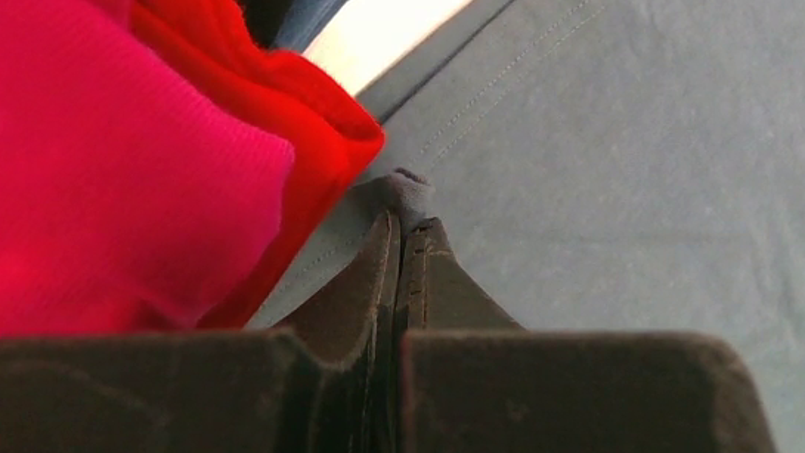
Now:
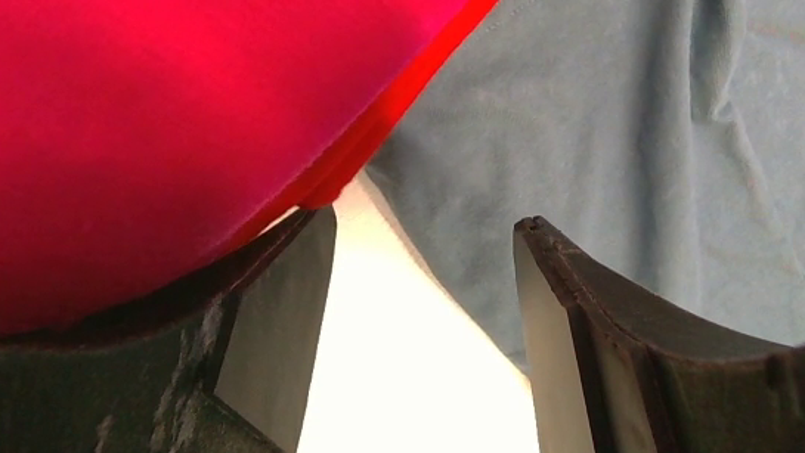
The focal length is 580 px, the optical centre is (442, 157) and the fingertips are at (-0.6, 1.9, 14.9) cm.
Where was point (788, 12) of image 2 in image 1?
[633, 216]
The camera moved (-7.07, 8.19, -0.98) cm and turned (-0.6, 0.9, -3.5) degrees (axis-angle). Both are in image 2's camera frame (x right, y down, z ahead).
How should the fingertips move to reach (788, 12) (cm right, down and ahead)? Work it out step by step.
Same point in image 1: (633, 216)
Lens distortion: small
Corrected for the turn = (633, 216) rotated by (0.6, -0.9, 3.5) degrees = (619, 221)
Shift in y = 221 - 12 = 209 px
Pixels from centre = 221 - 157 = 64 px
Depth = (focal length * move down - pixels from centre * move ahead) / shift = (580 * 8.19 - 64 * (-0.98)) / 209 = (4750.2 - (-62.72)) / 209 = 4812.92 / 209 = 23.0 cm
Right of the camera ≈ 13.9 cm
Down from the camera ≈ -5.8 cm
Offset = (right, down, depth) - fingertips = (13.9, -5.8, 23.0) - (-0.6, 1.9, 14.9) = (14.5, -7.7, 8.1) cm
If I closed now, would that point be between the fingertips? no
